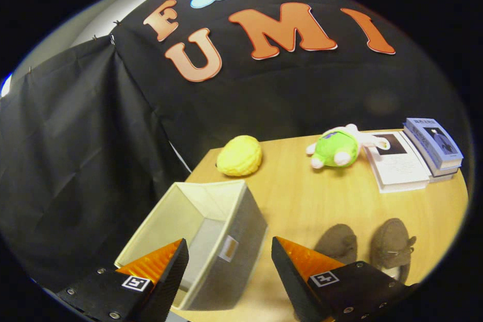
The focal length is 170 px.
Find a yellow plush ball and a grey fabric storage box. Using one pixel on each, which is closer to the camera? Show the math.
Yellow plush ball: at (240, 156), depth ≈ 51.6 cm
Grey fabric storage box: at (233, 246), depth ≈ 22.1 cm
Depths: 22.1 < 51.6
Closer to the camera: grey fabric storage box
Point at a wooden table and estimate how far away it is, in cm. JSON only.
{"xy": [305, 195], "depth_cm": 39.7}
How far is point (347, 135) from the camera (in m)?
0.335
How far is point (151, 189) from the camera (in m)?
0.931
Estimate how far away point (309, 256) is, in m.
0.095
